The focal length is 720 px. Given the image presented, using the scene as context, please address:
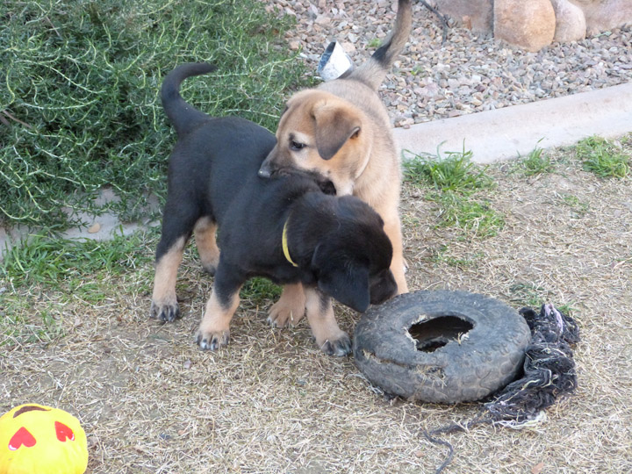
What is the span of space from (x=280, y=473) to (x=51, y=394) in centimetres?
133

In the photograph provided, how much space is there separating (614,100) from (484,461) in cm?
459

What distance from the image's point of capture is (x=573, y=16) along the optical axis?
308 inches

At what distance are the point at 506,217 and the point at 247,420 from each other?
8.77ft

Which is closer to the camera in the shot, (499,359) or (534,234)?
(499,359)

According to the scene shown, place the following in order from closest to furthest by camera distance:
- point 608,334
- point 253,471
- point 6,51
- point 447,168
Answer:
point 253,471 → point 608,334 → point 6,51 → point 447,168

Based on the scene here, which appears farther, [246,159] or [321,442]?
[246,159]

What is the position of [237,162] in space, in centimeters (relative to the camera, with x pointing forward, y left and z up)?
(409, 45, 42)

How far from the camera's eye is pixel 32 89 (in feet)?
16.3

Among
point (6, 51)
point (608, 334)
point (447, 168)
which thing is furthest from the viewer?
point (447, 168)

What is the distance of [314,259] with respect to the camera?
11.1 feet

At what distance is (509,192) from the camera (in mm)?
5562

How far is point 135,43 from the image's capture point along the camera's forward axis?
17.9 feet

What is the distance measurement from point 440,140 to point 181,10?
2.49 meters

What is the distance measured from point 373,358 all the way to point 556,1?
5884 millimetres

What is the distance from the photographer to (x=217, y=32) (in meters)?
6.43

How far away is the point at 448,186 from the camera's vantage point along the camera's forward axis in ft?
18.3

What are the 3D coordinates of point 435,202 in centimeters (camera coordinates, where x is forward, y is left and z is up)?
(545, -91, 26)

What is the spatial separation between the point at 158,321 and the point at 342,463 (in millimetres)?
1563

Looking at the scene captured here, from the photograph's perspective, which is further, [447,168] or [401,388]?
[447,168]

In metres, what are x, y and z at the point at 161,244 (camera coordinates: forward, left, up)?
(4.23, 0.91, -0.04)

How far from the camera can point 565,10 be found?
7.80 m

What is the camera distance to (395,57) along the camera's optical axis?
228 inches
